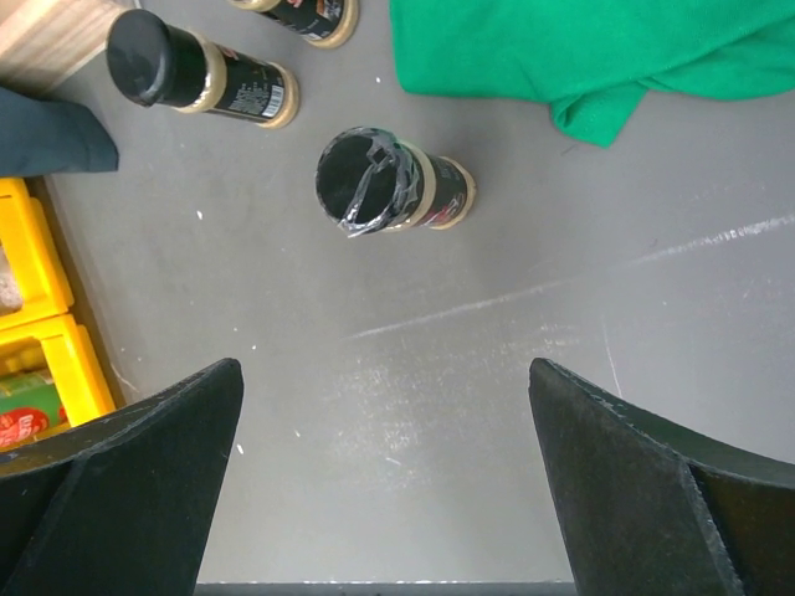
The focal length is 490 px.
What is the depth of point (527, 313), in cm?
27.8
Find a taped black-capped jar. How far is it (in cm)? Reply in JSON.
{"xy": [167, 65], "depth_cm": 21.9}
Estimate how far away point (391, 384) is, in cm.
32.2
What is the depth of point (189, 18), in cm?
33.4
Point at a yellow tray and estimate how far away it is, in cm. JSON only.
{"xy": [26, 239], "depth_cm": 39.8}
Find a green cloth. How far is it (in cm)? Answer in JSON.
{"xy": [580, 56], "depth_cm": 22.7}
